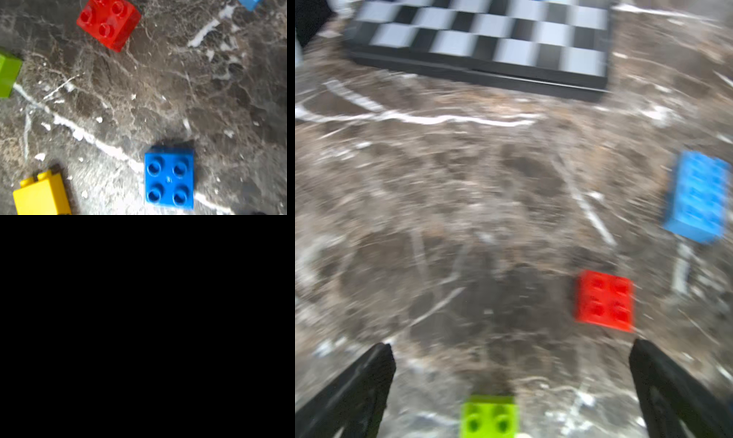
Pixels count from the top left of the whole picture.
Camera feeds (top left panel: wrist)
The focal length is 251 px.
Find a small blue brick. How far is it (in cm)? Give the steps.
Position in the image: (168, 176)
Edge pixels: (145, 180), (193, 180)
Span in pixels = 193 - 145 = 48 px
Real span ≈ 3.1 cm
Depth = focal length * real span / span in pixels = 251 * 3.1 / 48 = 16.2 cm
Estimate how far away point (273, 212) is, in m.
0.16
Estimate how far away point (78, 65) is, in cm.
19.5
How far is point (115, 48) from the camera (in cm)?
17.8
